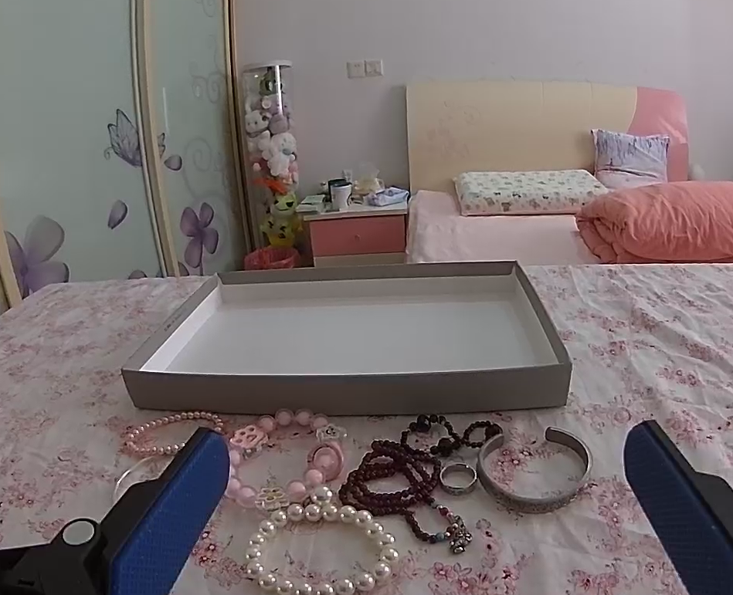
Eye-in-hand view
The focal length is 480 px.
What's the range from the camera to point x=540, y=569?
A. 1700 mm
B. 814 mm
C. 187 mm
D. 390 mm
C. 187 mm
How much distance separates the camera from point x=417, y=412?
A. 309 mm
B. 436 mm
A. 309 mm
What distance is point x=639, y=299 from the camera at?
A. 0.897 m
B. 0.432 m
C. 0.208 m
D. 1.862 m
B. 0.432 m
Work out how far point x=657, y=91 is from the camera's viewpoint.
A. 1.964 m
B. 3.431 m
A. 1.964 m
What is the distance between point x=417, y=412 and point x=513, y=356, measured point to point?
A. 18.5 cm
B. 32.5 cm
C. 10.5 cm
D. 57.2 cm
C. 10.5 cm
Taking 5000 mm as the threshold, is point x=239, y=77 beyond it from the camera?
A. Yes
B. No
B. No
